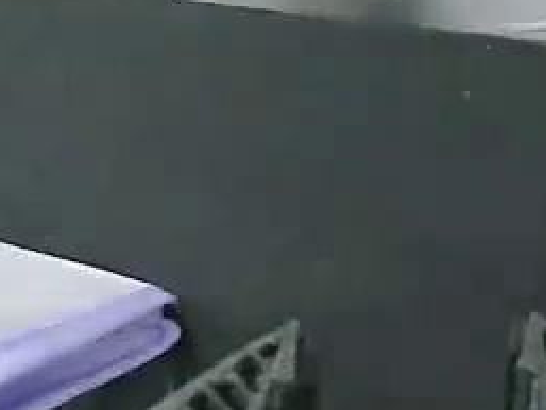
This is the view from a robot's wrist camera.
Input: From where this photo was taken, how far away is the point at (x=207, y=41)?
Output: 458mm.
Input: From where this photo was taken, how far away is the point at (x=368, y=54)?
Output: 429mm.
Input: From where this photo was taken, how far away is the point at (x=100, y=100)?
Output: 445mm.
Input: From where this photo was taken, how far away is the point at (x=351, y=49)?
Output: 434mm.
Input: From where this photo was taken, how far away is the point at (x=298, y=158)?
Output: 397mm.
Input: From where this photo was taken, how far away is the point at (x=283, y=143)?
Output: 404mm.
